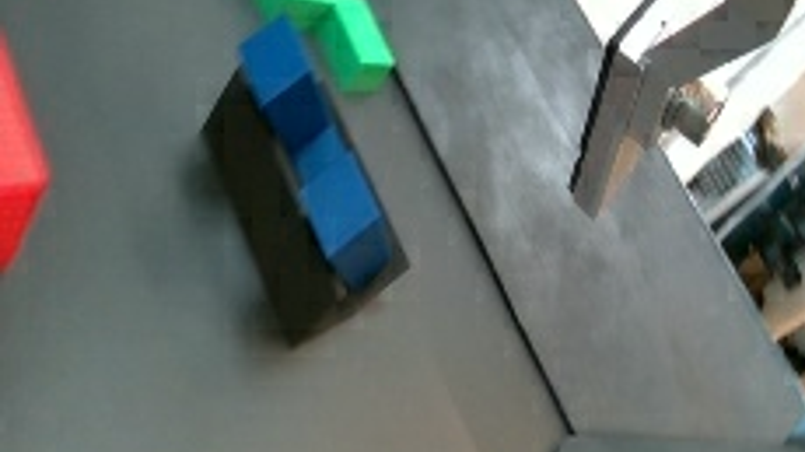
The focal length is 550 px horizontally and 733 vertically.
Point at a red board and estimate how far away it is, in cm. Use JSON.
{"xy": [22, 162], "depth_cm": 20.1}
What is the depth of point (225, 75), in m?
0.379
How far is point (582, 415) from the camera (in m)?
0.480
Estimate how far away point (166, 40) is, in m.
0.355
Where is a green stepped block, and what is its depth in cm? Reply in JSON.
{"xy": [358, 57], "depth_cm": 45.9}
